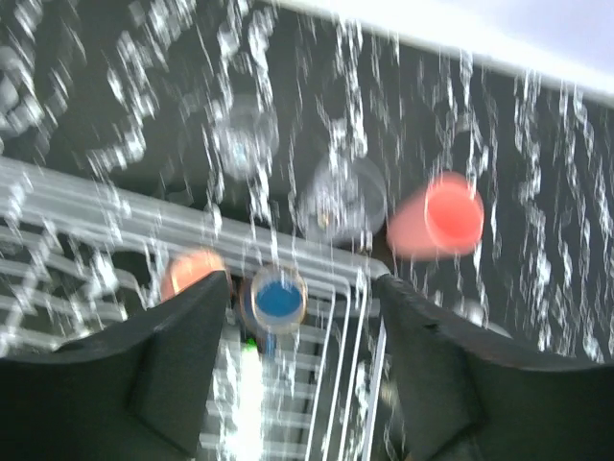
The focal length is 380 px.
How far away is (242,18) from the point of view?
508mm

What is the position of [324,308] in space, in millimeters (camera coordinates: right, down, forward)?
(20, 90, 452)

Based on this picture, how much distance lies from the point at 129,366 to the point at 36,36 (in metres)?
0.51

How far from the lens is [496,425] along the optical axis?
2.47 inches

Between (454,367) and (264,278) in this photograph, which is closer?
(454,367)

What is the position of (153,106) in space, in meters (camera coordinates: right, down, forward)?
(-0.183, -0.152, 0.441)

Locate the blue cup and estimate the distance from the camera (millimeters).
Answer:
(277, 298), 332 millimeters

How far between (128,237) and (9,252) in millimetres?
107

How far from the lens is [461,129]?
589 mm

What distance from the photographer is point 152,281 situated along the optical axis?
0.40 m

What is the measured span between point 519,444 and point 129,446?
70 mm

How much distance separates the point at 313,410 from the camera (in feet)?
1.38

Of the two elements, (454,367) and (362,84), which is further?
(362,84)

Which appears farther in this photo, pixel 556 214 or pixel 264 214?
pixel 556 214

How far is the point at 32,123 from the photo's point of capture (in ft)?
1.30

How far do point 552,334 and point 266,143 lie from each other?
19.75 inches

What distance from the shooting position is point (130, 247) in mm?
399

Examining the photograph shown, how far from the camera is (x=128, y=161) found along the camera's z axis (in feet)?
1.37
